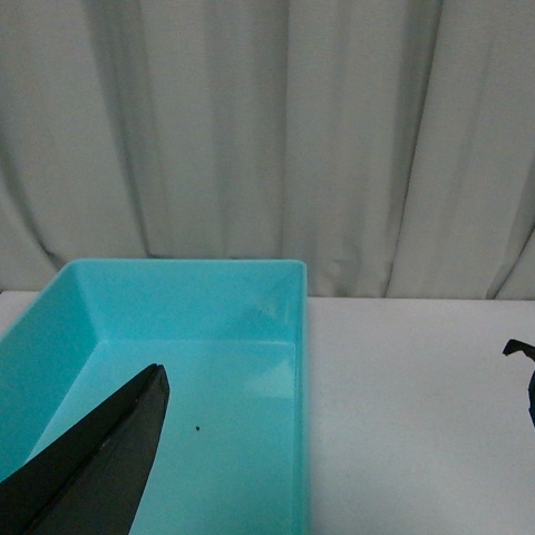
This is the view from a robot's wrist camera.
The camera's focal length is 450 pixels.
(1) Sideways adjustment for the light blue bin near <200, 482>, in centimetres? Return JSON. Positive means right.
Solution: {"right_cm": -8.8}
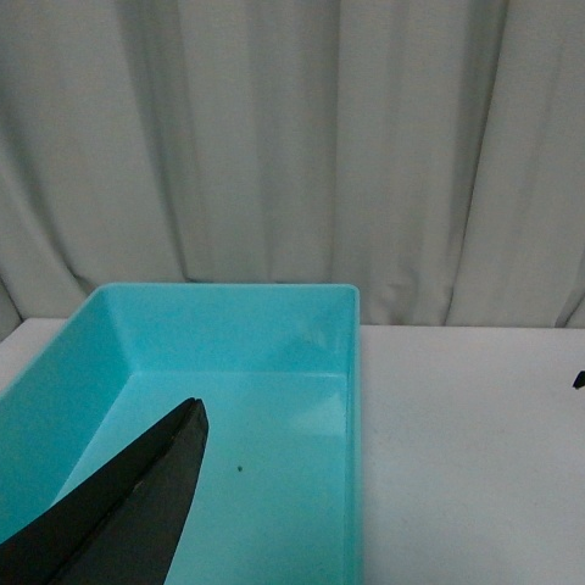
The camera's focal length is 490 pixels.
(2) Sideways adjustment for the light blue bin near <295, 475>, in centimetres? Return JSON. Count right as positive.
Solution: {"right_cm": -5.3}
